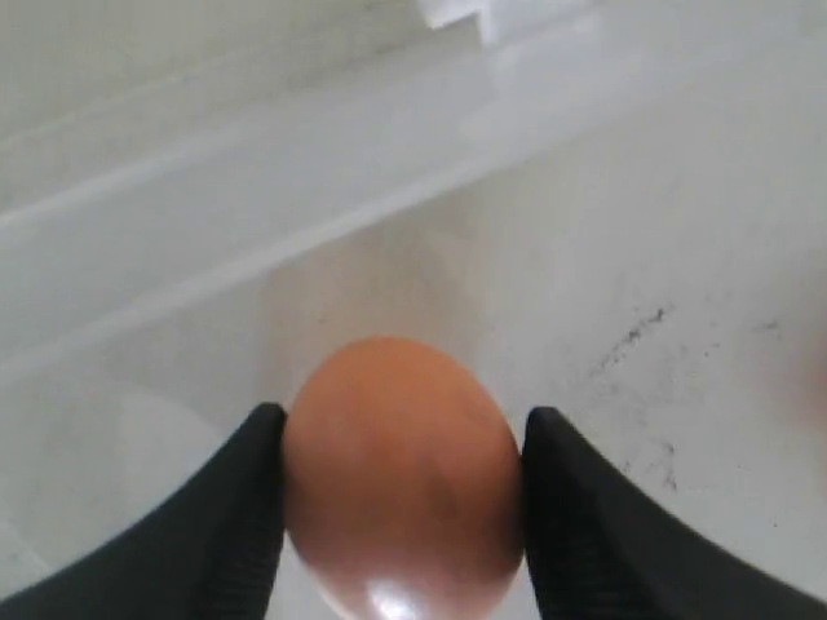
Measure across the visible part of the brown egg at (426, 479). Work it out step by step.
Actual size ≈ 4.0 cm
Edge pixels: (286, 479), (520, 479)
Size in pixels = 520 - 286 = 234 px
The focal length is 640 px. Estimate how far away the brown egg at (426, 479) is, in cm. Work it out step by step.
Distance from the camera = focal length * actual size / size in pixels = 640 * 4.0 / 234 = 10.9 cm
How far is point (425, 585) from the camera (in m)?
0.102
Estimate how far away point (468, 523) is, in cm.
10.4
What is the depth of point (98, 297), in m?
0.115
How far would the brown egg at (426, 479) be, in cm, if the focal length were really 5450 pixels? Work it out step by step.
Distance from the camera = focal length * actual size / size in pixels = 5450 * 4.0 / 234 = 93.2 cm
